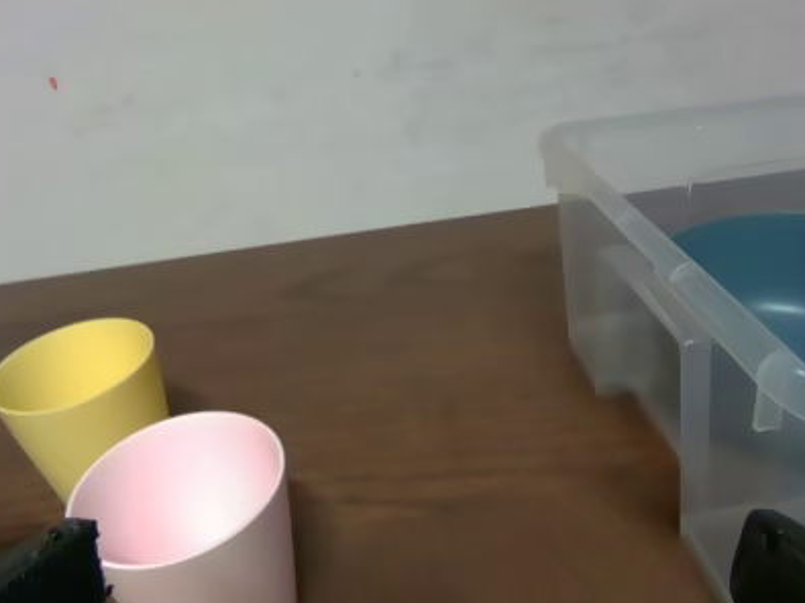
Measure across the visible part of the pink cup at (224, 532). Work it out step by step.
Actual span ≈ 6.3 cm
Opposite edges: (115, 594), (286, 498)
Span in the image = √((286 − 115)² + (594 − 498)²) = 196 px
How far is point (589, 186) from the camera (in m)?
0.30
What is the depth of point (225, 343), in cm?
48.2
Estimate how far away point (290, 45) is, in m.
0.54
